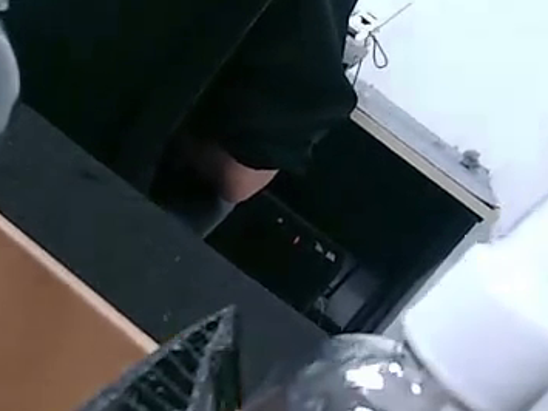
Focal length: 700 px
### Kindly provide the distance between point 116,294 and point 298,268. [inches] Answer in a sentence.
The distance separating point 116,294 and point 298,268 is roughly 52.5 in.

### Find the distance between point 108,339 and point 494,144. [inches] Answer in a sentence.
Point 108,339 and point 494,144 sit about 56.3 in from each other.

### what is distance of point 31,383 to the camera
[inches] Answer in a sentence.
The estimated depth of point 31,383 from the camera is 6.0 in.

### is point 522,54 further away than 27 in from cam
Answer yes or no.
Yes.

### Depth of point 494,144 from the viewer in inches? Answer in a sentence.
Point 494,144 is at a depth of 58.1 in.

